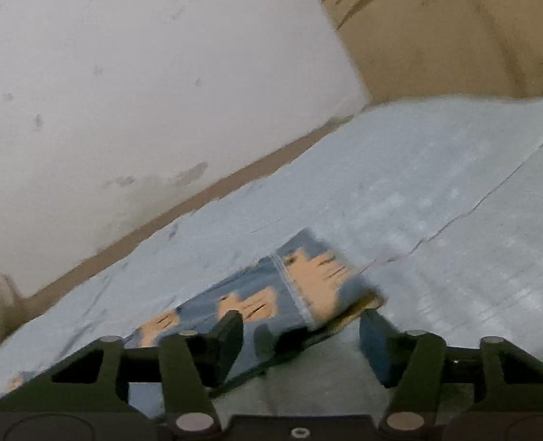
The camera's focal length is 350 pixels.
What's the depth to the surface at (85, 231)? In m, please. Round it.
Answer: Roughly 1.6 metres.
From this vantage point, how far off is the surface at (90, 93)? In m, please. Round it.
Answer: I'd estimate 1.4 metres.
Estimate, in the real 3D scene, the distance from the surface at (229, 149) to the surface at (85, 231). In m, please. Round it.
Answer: Looks like 0.8 metres.
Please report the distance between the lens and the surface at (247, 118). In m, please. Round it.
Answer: Estimated at 1.5 metres.
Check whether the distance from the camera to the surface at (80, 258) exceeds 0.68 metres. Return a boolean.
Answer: True
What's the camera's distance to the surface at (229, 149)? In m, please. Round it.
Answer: 1.5 metres from the camera.
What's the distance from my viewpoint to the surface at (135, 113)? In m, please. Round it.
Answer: Maybe 1.4 metres.
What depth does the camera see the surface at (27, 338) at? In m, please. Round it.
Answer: The surface at (27, 338) sits about 0.6 metres away.
